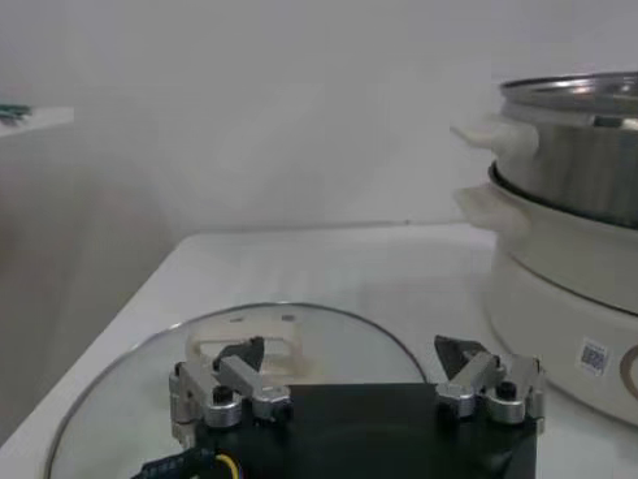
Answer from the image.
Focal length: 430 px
- how far between pixel [263, 405] and pixel [172, 115]
Report lengths in centimeters.
- approx. 57.1 cm
- Depth of pixel [263, 405] from the viewer, in centimeters?
- approx. 15.3 cm
- whats closer to the camera pixel [477, 240] or pixel [153, 266]
- pixel [477, 240]
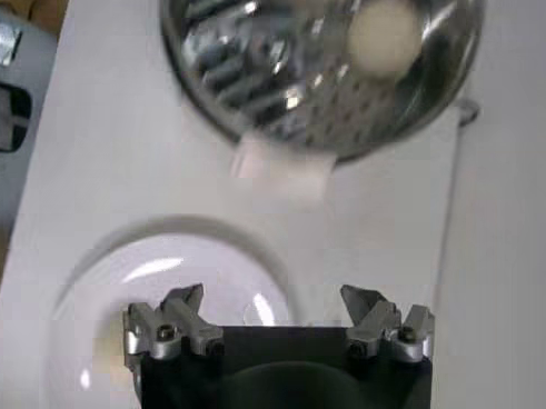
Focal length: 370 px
- how far between pixel [337, 356] and pixel [237, 25]
Report lengths in centimeters.
- approx. 33.2 cm
- Depth of pixel [237, 25] from the viewer, in centimeters?
- approx. 36.5 cm
- whats closer to the camera pixel [337, 356] or pixel [485, 207]
- pixel [337, 356]
